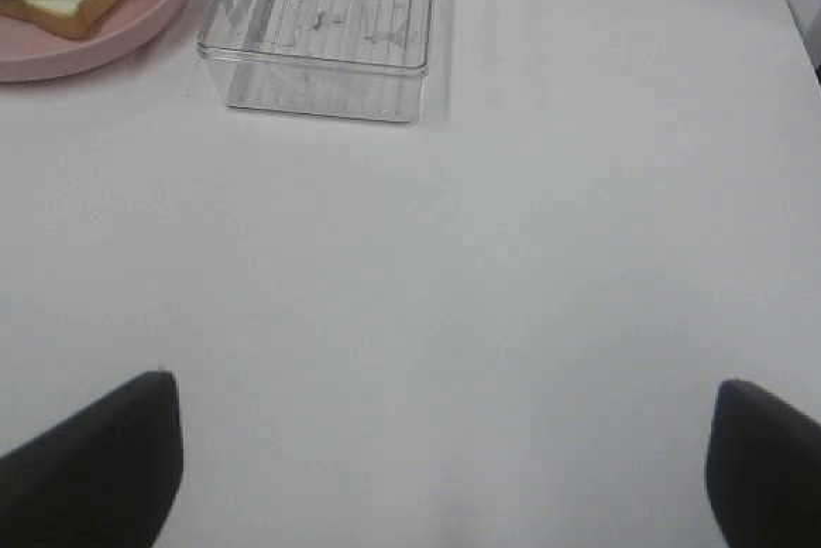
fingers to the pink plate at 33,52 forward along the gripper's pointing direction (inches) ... 14
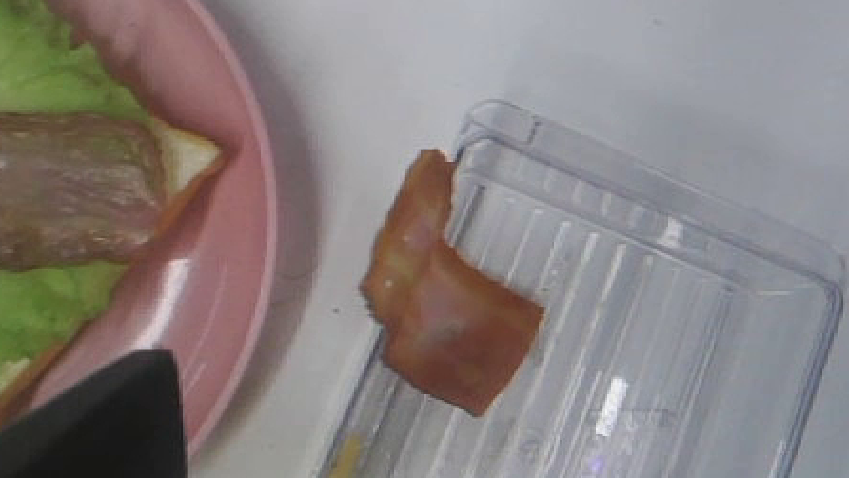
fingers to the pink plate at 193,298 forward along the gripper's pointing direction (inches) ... 6
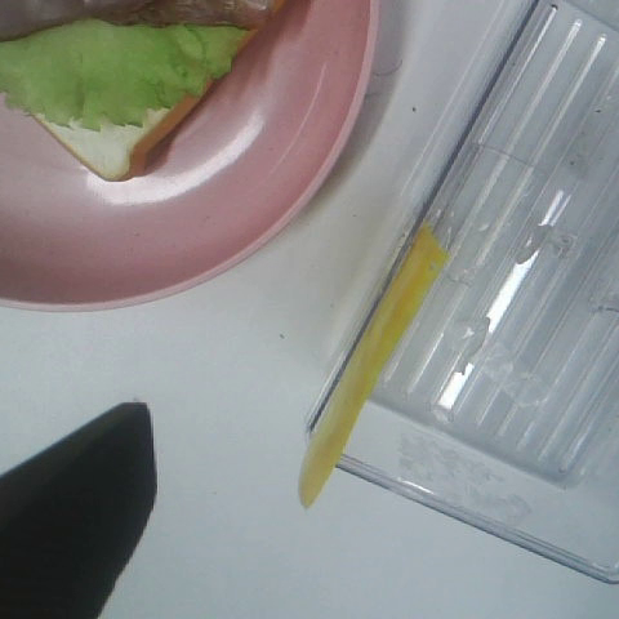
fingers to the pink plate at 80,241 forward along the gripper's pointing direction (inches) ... 5
